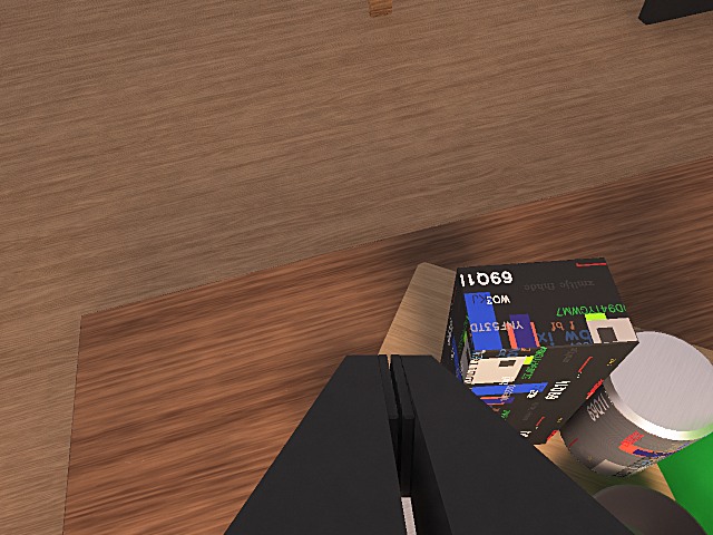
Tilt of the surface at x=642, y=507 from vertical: 28 degrees
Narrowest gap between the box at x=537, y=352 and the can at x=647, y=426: 0.013 m
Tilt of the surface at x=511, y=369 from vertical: 0 degrees
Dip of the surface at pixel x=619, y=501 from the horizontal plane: 63 degrees
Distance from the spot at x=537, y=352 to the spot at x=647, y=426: 0.109 m
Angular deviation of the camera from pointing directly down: 35 degrees
